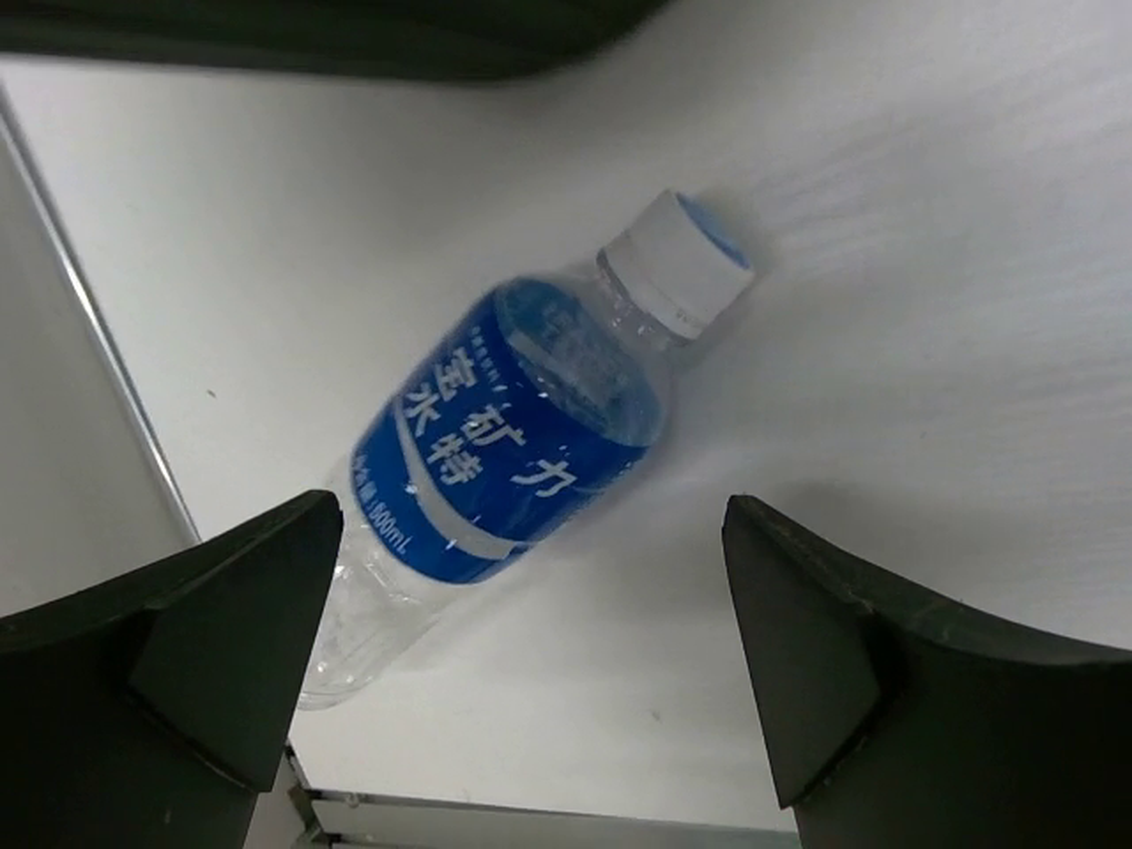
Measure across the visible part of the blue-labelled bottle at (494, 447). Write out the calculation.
Physical span ≈ 5.1 cm
Endpoints: (424, 361), (558, 524)
Apparent span = √((558 - 424)² + (524 - 361)²) = 211 px
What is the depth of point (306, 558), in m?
0.134
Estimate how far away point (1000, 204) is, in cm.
15.4
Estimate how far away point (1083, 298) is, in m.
0.153
